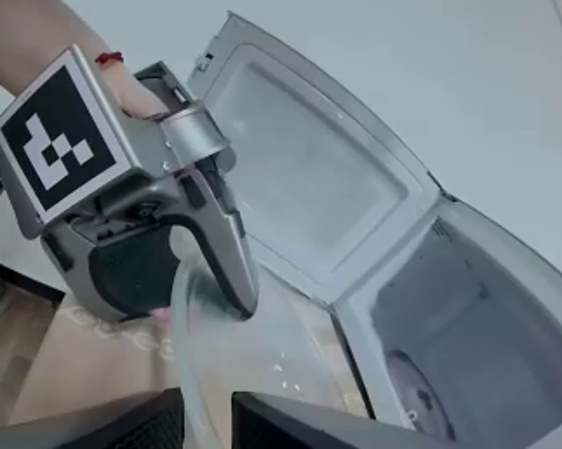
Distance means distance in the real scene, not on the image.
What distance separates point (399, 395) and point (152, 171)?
334 millimetres

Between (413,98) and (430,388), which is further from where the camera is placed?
(413,98)

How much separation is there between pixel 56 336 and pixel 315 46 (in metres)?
0.76

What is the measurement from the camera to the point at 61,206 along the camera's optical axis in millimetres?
78

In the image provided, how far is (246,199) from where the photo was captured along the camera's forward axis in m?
0.34

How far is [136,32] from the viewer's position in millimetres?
497

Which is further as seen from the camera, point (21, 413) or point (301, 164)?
point (301, 164)

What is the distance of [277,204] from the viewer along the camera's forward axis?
351mm

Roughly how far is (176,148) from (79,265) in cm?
7.4

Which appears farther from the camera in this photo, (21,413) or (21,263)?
(21,263)

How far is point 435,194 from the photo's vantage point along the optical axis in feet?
1.15

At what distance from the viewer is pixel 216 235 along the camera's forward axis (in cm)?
15.6

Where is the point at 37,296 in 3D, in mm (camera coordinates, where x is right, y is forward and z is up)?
(-849, 649, -239)

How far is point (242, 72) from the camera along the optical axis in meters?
0.28

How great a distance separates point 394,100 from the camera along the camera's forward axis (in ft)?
2.30

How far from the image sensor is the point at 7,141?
0.07 meters

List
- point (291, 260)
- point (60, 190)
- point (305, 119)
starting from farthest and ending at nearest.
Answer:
point (291, 260)
point (305, 119)
point (60, 190)

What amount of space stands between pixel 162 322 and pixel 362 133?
0.977 feet

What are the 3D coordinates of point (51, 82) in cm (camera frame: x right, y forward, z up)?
(-7.4, 6.5, 5.3)

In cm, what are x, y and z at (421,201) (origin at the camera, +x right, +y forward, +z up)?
(18.8, 35.4, 3.4)

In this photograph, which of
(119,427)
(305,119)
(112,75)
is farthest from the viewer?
(305,119)

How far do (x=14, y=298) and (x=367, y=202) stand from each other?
3.580 ft

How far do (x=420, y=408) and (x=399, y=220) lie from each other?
25.1cm
